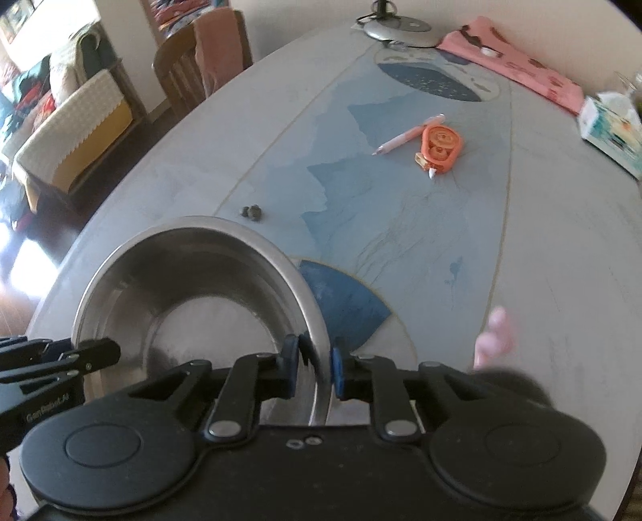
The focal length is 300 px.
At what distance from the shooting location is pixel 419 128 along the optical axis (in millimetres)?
326

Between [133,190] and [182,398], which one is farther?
[133,190]

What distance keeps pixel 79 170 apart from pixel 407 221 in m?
1.807

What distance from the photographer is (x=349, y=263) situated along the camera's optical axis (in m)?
0.268

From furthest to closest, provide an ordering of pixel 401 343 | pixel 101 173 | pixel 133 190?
1. pixel 101 173
2. pixel 133 190
3. pixel 401 343

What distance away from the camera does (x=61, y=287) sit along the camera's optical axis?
286mm

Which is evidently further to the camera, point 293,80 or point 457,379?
point 293,80

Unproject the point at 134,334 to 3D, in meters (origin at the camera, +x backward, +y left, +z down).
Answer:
(-0.180, 0.128, 0.043)

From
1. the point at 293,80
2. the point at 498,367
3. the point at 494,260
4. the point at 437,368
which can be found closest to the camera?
the point at 437,368

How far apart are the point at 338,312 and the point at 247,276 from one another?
99 millimetres

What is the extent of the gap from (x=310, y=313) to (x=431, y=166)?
0.248 m

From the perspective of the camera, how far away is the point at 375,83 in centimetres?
39.5

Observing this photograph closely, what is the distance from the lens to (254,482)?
0.137 feet

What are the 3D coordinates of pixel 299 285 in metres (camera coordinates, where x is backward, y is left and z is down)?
(-0.146, 0.008, 0.006)

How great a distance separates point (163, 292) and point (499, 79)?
2.115 feet

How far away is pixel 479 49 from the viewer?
44.0 cm

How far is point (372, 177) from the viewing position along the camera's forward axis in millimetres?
308

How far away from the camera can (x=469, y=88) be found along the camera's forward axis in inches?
15.23

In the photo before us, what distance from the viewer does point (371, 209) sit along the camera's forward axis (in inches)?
11.42

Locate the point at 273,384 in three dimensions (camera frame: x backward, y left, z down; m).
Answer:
(-0.090, 0.013, 0.035)

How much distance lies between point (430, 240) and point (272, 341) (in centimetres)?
17.9

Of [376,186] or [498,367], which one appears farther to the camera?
[376,186]

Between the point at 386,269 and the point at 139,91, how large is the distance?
199.1 centimetres
